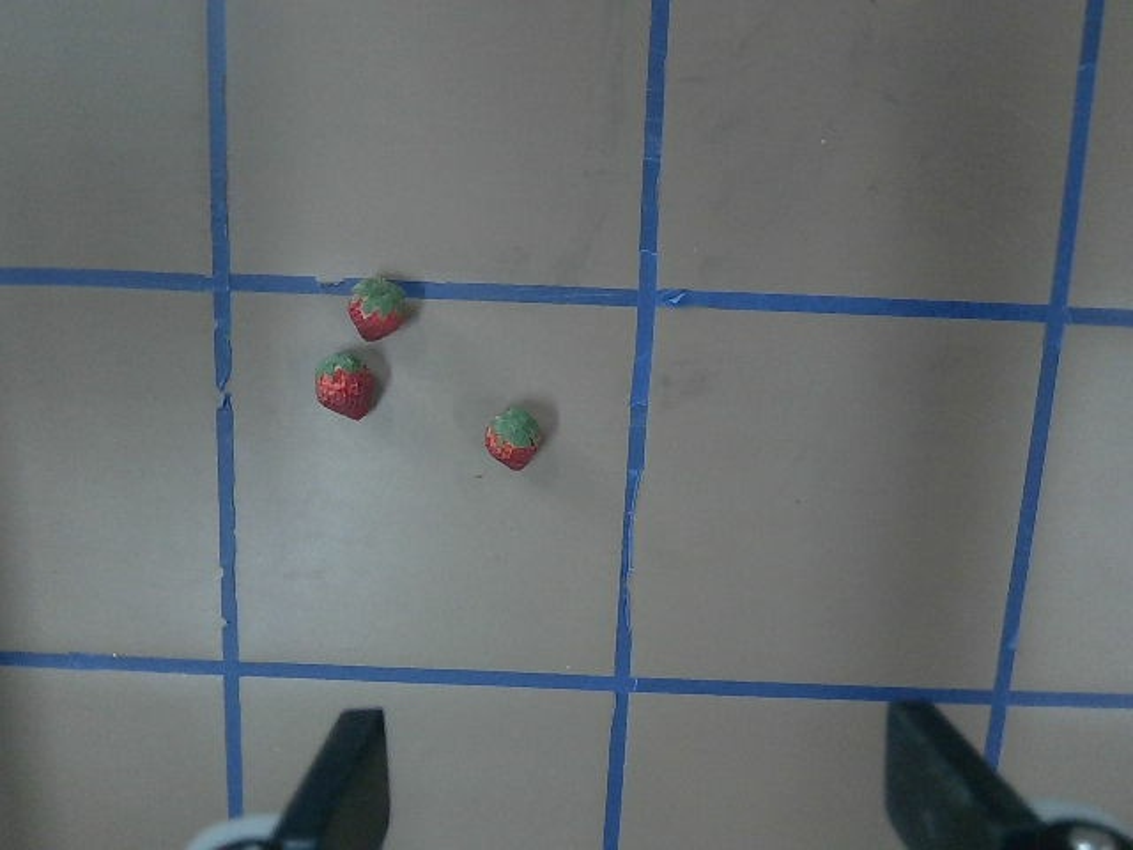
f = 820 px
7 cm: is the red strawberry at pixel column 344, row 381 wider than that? no
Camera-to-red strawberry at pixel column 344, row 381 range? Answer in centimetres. 45.4
